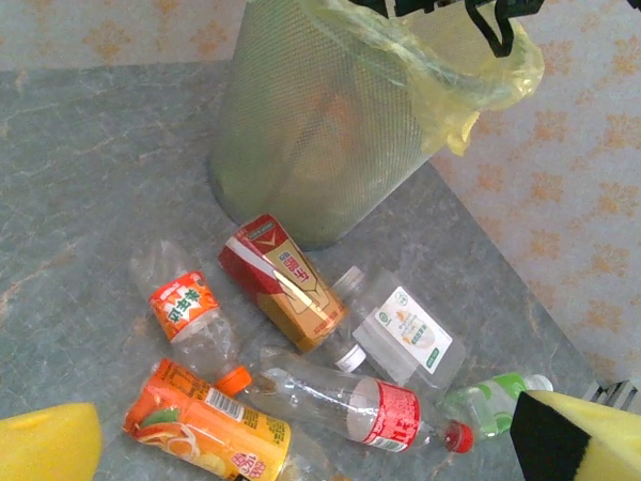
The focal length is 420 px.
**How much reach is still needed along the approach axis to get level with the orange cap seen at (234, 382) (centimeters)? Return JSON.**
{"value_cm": 21.5}

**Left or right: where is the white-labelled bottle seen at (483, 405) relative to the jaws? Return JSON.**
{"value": "right"}

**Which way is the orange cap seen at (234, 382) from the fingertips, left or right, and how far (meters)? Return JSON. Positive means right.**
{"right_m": -0.062}

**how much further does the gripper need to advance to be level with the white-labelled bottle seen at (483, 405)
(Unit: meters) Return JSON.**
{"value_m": 0.269}

